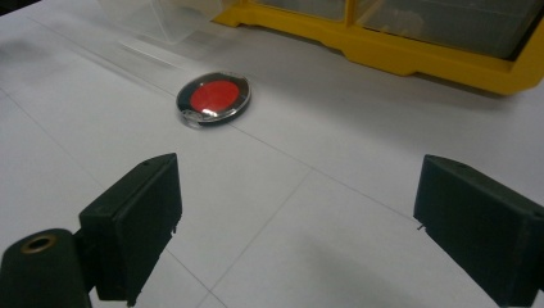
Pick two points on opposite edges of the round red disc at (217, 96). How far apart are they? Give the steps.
Real span ~ 4.0 cm
Edges: (191, 96), (238, 96)
Apparent span = 238 - 191 = 47 px
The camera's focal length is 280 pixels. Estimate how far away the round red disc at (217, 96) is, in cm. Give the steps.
Depth = focal length * real span / apparent span = 280 * 4.0 / 47 = 23.8 cm
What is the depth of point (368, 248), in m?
0.15
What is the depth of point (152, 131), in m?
0.22
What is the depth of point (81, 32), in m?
0.36
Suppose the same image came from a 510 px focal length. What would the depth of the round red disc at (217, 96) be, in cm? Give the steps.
Depth = focal length * real span / apparent span = 510 * 4.0 / 47 = 43.4 cm
